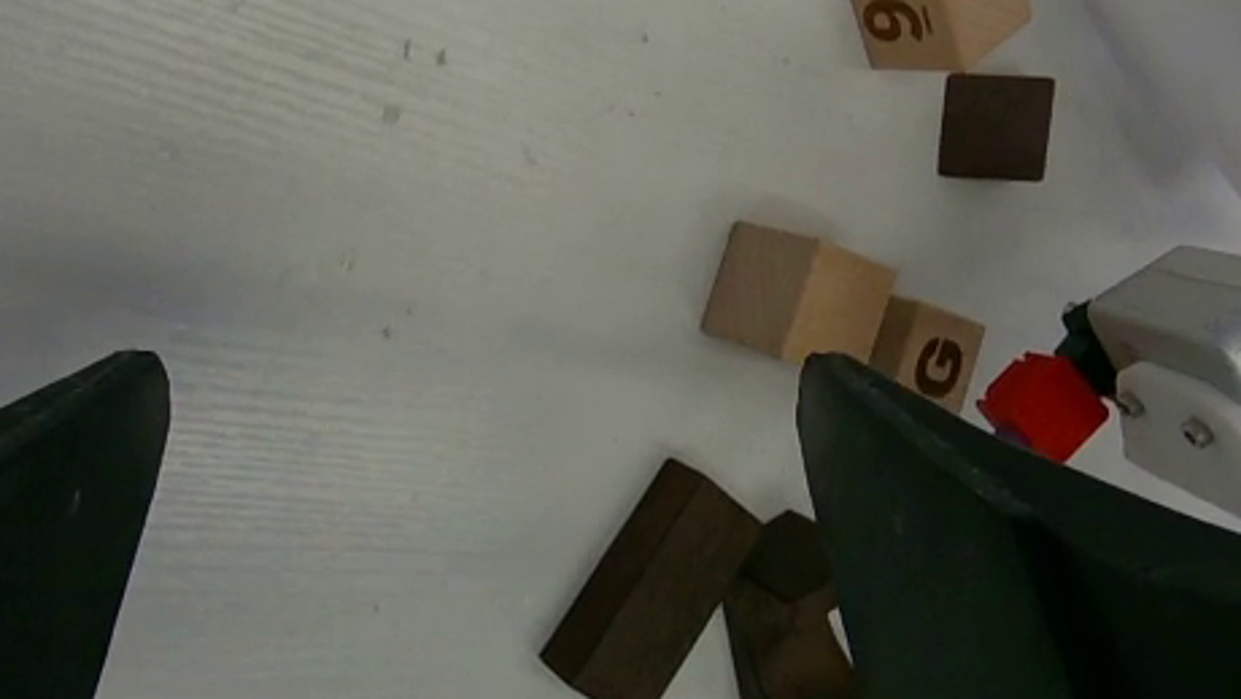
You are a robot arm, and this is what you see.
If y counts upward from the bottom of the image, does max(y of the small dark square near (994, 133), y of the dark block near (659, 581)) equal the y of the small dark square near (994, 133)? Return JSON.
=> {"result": "yes"}
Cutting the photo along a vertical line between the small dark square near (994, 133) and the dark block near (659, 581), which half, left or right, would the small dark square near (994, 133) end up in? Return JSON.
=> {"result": "right"}
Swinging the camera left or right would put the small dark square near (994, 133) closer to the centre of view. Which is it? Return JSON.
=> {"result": "right"}
